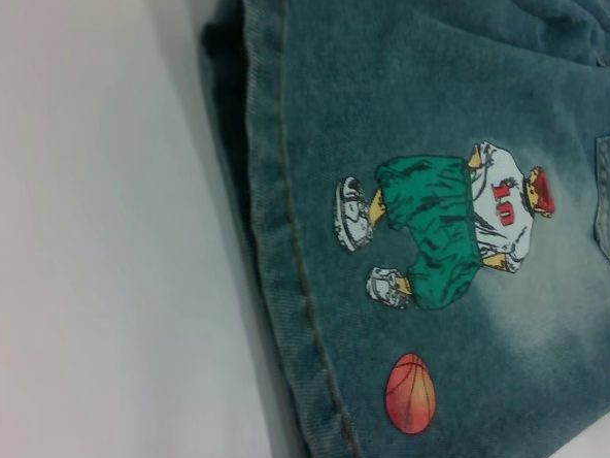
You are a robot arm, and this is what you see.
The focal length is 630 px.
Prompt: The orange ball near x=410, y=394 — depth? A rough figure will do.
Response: 22 cm

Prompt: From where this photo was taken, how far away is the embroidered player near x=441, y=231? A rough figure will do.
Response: 25 cm

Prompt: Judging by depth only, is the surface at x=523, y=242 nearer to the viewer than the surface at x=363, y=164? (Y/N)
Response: N

